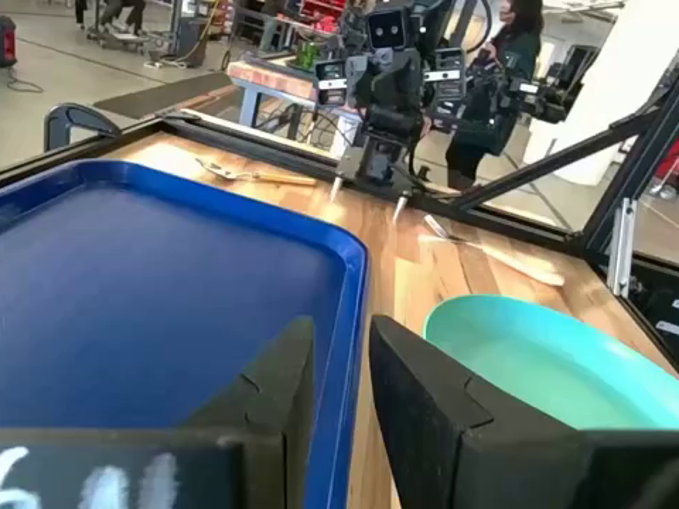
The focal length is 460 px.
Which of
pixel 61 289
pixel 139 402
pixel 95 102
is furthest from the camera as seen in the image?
pixel 95 102

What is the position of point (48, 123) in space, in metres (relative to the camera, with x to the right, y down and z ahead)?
(-0.402, -0.181, 0.601)

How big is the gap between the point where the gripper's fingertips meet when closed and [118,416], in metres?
0.222

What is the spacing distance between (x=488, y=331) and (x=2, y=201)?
49.3 cm

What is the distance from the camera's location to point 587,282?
68.8 centimetres

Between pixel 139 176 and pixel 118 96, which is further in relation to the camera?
pixel 118 96

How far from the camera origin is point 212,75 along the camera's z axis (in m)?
5.004

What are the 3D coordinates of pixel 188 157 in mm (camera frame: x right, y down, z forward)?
(-233, -150, 691)

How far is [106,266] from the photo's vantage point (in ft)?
1.290

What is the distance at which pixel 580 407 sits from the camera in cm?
41.0

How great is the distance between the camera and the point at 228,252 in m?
0.473

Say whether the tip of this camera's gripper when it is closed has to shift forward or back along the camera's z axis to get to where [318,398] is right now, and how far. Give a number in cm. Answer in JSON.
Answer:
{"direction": "forward", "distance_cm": 21.5}

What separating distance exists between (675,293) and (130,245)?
86.2 centimetres

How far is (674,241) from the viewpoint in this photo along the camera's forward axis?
3.516m

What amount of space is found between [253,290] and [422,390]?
36.6 cm

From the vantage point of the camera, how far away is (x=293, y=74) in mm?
1742

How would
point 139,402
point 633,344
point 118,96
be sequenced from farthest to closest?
1. point 118,96
2. point 633,344
3. point 139,402

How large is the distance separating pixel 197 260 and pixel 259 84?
4.682 feet

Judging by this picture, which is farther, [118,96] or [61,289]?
[118,96]

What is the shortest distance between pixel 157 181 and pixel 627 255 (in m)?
0.671

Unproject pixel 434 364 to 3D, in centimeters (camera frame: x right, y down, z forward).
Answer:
(1.6, 1.9, 8.0)

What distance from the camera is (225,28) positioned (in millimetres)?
5021

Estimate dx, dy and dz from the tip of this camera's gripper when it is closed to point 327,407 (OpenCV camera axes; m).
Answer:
(-0.010, 0.084, 0.199)

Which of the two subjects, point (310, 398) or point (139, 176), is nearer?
point (310, 398)

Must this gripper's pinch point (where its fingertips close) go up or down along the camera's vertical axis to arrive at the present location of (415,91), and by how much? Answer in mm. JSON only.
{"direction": "up", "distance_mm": 216}

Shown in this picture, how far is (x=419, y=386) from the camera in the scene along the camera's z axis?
7.3 centimetres

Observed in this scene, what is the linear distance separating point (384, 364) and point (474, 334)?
39.8cm
